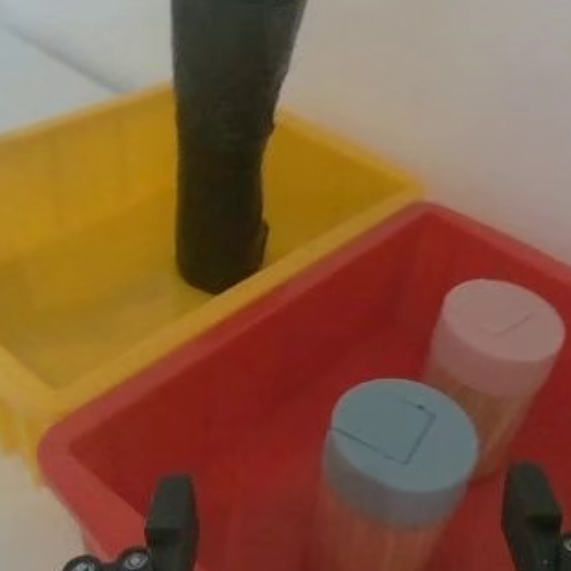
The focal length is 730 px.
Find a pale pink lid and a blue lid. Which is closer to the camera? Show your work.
Pale pink lid: at (499, 335), depth ≈ 28.0 cm
Blue lid: at (401, 444), depth ≈ 23.0 cm
Depths: 23.0 < 28.0
Closer to the camera: blue lid
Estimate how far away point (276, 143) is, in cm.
42.2
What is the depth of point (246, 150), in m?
0.345
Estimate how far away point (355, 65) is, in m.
0.413
